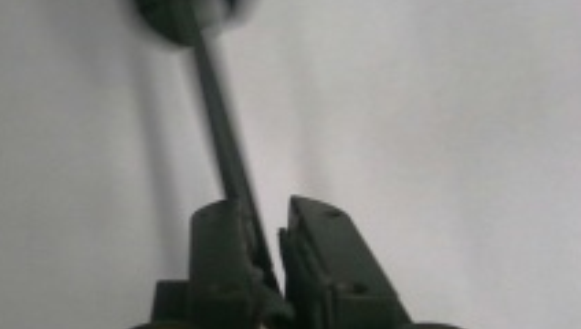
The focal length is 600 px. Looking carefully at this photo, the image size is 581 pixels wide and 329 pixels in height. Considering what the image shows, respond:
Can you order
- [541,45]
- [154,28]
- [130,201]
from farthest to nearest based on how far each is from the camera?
[541,45]
[130,201]
[154,28]

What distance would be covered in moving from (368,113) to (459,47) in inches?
1.25

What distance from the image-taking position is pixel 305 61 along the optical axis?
169 mm

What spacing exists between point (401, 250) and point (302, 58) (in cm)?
5.8

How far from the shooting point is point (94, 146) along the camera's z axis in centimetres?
15.6

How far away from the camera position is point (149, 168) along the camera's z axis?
0.514 feet

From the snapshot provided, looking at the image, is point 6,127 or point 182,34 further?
point 6,127

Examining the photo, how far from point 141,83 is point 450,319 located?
0.103 m

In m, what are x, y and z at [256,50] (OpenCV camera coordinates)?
(-0.010, -0.031, 0.168)

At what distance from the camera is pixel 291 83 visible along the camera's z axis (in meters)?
0.167

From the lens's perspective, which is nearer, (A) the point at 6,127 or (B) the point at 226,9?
(B) the point at 226,9

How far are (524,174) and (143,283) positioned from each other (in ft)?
0.346

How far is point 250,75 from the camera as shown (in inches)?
6.55

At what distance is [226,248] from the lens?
89mm

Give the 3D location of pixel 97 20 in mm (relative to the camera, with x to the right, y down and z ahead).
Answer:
(-54, -40, 164)

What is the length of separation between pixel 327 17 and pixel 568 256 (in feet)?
0.297

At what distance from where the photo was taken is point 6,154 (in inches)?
6.01

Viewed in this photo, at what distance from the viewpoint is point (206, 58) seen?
121 millimetres

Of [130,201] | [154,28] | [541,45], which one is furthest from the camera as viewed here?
[541,45]

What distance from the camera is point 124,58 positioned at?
163 millimetres

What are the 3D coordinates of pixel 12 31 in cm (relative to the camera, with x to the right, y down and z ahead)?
(-7.7, -3.7, 16.1)

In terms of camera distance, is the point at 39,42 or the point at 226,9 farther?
the point at 39,42

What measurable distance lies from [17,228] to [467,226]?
0.390 feet
